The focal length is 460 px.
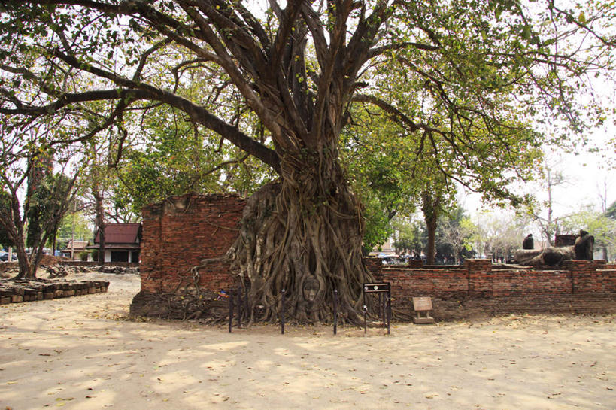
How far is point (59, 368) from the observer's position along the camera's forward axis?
536 centimetres

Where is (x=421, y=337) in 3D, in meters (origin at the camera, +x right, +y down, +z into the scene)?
(2.04, 2.38, 8.20)

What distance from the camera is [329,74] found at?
8562 mm

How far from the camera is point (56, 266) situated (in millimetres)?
26359

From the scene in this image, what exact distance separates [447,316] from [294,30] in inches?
291

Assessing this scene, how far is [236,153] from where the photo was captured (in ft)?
55.5

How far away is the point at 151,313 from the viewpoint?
1066 cm

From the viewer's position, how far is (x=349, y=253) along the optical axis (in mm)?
10328

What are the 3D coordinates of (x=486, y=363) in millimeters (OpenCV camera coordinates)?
(2367, 2107, 6059)

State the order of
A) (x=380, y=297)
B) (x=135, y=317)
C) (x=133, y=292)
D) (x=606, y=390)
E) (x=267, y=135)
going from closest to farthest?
1. (x=606, y=390)
2. (x=380, y=297)
3. (x=135, y=317)
4. (x=267, y=135)
5. (x=133, y=292)

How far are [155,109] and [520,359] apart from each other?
11.1 metres

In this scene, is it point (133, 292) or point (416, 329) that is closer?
point (416, 329)

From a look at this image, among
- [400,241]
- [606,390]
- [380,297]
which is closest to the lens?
[606,390]

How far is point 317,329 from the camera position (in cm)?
868

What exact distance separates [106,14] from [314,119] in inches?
164

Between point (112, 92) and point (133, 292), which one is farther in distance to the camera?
point (133, 292)

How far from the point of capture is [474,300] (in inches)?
422

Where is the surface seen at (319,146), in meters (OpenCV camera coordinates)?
(0.24, -1.24, 9.64)

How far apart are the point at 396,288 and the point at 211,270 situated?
433 cm

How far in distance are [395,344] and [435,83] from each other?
674 centimetres

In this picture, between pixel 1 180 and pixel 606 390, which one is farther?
pixel 1 180

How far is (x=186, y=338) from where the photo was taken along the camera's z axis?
773cm

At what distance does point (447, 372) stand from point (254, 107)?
564 centimetres
